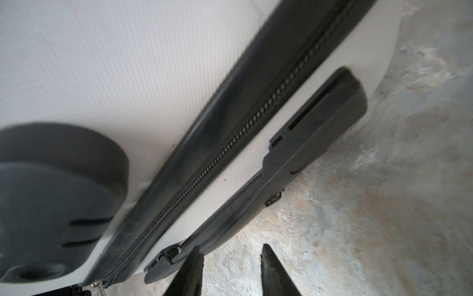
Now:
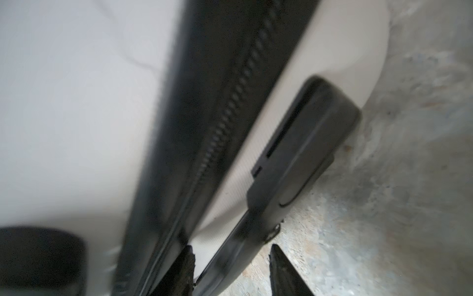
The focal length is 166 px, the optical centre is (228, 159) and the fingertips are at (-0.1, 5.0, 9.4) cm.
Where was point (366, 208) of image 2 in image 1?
[353, 169]
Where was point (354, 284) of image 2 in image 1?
[334, 229]
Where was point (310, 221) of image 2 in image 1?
[303, 182]
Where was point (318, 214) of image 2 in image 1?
[310, 177]
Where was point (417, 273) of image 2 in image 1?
[385, 215]
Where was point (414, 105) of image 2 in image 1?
[402, 88]
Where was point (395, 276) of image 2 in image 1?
[368, 219]
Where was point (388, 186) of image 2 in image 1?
[373, 151]
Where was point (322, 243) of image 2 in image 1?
[311, 200]
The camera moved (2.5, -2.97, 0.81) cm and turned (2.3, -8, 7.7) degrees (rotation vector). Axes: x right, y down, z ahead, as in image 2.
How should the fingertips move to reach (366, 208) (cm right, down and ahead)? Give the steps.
Same point in image 1: (353, 169)
Lens distortion: small
Without the rotation = (353, 169) rotated by (-2.3, 8, -7.7) degrees = (395, 157)
Disparity in y = 157 − 208 = -51 px
Pixels from centre = 157 − 159 = -2 px
Depth = (focal length × move down − pixels from centre × move ahead) / disparity = (166 × (-2.97) − (-2) × 0.81) / (-51) = (-493.02 − (-1.62)) / (-51) = -491.4 / (-51) = 9.6 cm
Right of the camera ≈ 8.1 cm
Down from the camera ≈ 2.7 cm
Offset = (right, down, depth) − fingertips = (8.1, 2.7, 9.6) − (-0.1, 5.0, 9.4) = (8.2, -2.3, 0.2) cm
Between the fingers? no
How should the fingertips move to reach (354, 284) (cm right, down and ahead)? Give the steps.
Same point in image 1: (334, 229)
Lens distortion: small
Without the rotation = (334, 229) rotated by (-2.3, 8, -7.7) degrees = (383, 227)
Disparity in y = 227 − 284 = -57 px
Pixels from centre = 227 − 159 = 68 px
Depth = (focal length × move down − pixels from centre × move ahead) / disparity = (166 × (-2.97) − 68 × 0.81) / (-57) = (-493.02 − 55.08) / (-57) = -548.1 / (-57) = 9.6 cm
Right of the camera ≈ 7.4 cm
Down from the camera ≈ 6.8 cm
Offset = (right, down, depth) − fingertips = (7.4, 6.8, 9.6) − (-0.1, 5.0, 9.4) = (7.5, 1.8, 0.2) cm
Between the fingers? no
